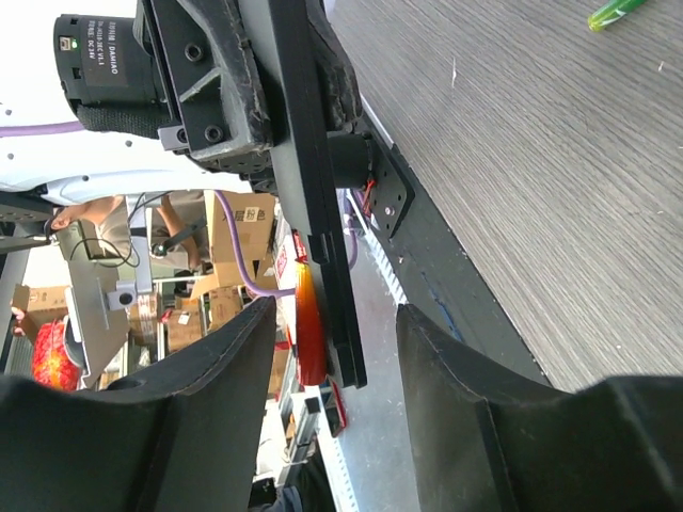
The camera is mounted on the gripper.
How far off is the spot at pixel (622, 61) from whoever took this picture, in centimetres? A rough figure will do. 21 cm
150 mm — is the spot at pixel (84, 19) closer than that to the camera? no
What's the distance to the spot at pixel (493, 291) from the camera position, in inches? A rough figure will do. 12 in
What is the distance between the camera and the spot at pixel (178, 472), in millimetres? 64 mm
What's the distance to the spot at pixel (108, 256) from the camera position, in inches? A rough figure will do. 30 in
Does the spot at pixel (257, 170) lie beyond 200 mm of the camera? yes
